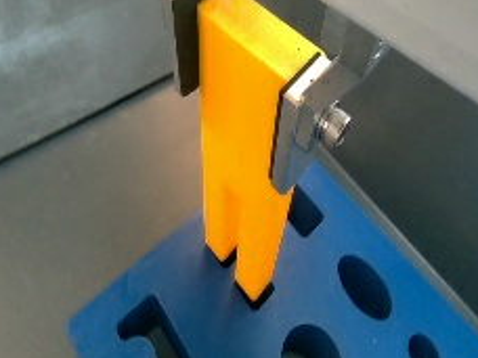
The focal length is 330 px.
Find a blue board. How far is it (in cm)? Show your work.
Pixel: (353, 346)
Edge pixels: (82, 308), (453, 308)
Apparent size = 453 - 82 = 371 px
True size: about 27.5 cm
Depth = focal length * true size / apparent size = 330 * 27.5 / 371 = 24.5 cm
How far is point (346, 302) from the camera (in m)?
0.24
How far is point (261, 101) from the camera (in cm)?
12.7
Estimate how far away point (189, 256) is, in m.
0.25
